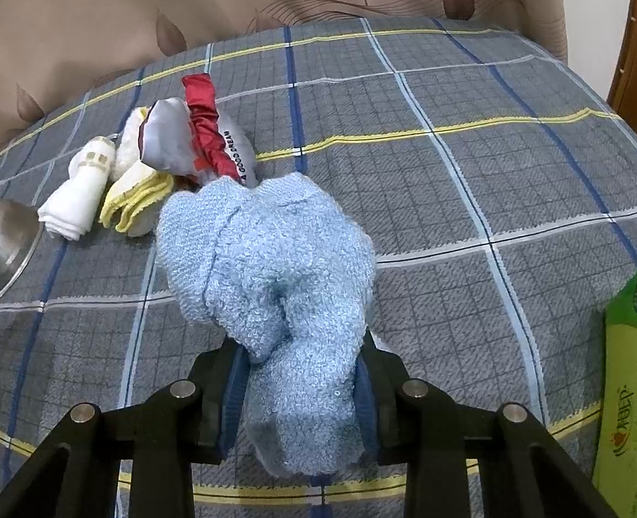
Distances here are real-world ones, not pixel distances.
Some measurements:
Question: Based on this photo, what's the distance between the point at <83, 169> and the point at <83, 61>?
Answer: roughly 311 millimeters

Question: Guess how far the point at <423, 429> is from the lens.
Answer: roughly 66 millimeters

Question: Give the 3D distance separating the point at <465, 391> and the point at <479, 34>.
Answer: roughly 437 millimeters

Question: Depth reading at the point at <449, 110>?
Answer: roughly 251 millimeters

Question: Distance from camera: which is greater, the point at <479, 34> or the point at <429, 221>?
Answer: the point at <479, 34>

